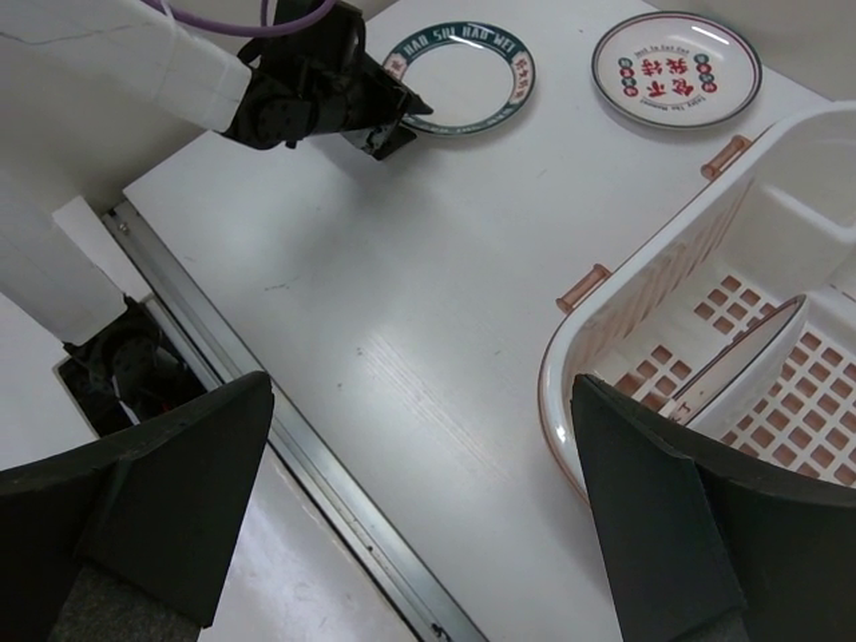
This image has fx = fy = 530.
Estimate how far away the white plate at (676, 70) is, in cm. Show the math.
True size ≈ 19.8 cm
Edge pixels: (593, 70), (761, 70)
Apparent size = 761 - 593 = 168 px
Distance = focal length * true size / apparent size = 530 * 19.8 / 168 = 62.5 cm
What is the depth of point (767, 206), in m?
0.458
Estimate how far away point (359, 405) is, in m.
0.519
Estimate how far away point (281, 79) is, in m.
0.440
